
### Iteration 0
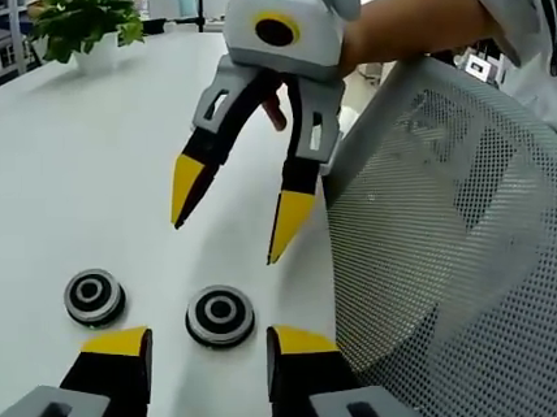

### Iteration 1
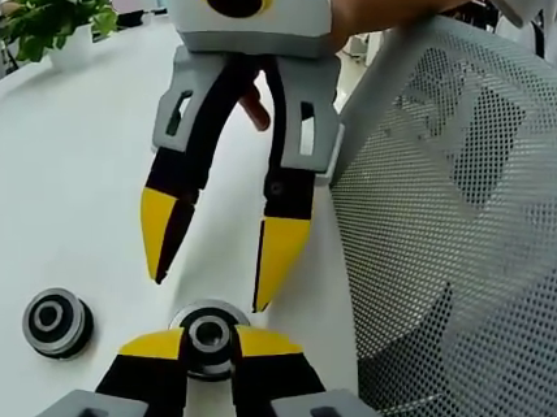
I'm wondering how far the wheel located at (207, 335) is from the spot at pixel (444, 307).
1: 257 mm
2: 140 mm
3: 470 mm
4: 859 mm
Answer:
2
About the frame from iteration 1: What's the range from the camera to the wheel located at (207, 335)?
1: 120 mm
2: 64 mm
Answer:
1
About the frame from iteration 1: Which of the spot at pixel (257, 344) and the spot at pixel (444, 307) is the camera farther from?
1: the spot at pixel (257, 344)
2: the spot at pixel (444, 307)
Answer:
2
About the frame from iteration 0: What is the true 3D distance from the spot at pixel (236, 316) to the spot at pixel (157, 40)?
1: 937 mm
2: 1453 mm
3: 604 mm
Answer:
2
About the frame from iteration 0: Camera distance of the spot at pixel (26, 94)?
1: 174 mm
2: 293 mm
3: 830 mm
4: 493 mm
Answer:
4
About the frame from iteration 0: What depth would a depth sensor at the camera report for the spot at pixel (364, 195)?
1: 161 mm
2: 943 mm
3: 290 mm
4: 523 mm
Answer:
3
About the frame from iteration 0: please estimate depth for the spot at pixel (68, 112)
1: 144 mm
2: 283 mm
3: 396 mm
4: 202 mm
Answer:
3
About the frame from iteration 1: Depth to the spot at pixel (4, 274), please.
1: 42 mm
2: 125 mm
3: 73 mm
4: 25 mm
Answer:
2
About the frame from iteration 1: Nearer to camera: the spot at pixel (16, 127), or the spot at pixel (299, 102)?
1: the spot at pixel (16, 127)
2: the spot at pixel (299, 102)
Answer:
2
